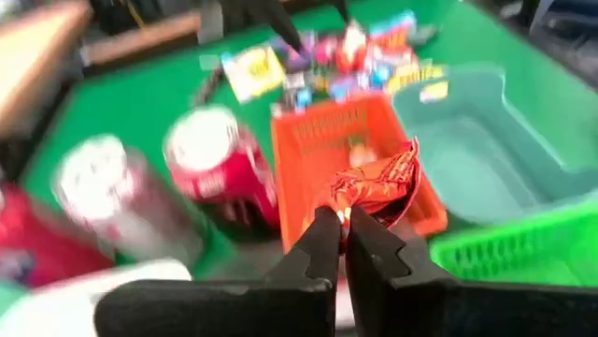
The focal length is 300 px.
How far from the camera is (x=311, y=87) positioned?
1.318ft

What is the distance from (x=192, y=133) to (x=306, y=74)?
0.26m

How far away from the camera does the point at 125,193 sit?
0.682 ft

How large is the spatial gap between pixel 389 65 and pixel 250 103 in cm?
19.2

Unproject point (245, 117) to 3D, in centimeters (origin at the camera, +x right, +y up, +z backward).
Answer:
(-7.7, 7.4, -41.3)

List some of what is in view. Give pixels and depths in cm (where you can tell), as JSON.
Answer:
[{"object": "red wrapped candy", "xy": [375, 185]}, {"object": "orange bin", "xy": [355, 153], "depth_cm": 29.4}]

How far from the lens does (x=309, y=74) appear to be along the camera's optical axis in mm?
428

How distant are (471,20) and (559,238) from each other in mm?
361

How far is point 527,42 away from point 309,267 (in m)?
0.46

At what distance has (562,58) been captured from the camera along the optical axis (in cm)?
34.4

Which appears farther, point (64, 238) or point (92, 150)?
point (64, 238)

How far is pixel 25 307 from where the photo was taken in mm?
202

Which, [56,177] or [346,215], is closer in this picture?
[346,215]

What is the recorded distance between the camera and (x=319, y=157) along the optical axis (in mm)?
328

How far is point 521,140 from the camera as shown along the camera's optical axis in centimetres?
25.7

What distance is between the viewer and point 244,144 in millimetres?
203

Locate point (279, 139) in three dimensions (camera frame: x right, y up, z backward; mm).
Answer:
(-21, 30, -291)
